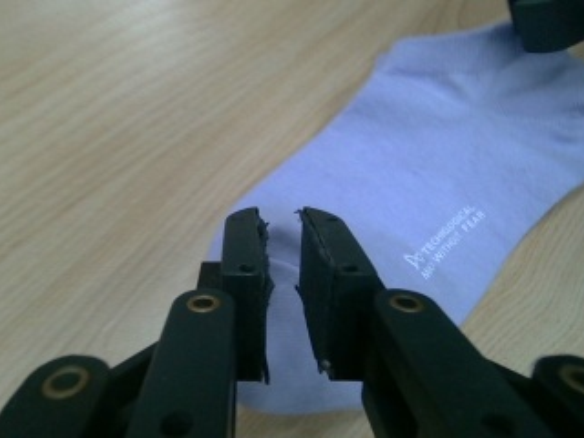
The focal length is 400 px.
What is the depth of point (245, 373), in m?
0.079
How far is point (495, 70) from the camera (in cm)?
17.6
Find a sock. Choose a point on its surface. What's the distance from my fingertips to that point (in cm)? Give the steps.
Where the fingertips would meet: at (273, 245), depth ≈ 11.4 cm
Sock: at (479, 126), depth ≈ 16.6 cm
Ahead = object depth - fingertip depth = 16.6 - 11.4 = 5.2 cm
Right of the fingertips ≈ 9.1 cm
Down from the fingertips ≈ -4.6 cm
Total distance = √(ahead² + right² + down²) = √(5.2² + 9.1² + (-4.6)²) = 11.4 cm
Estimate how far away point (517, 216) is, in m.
0.150
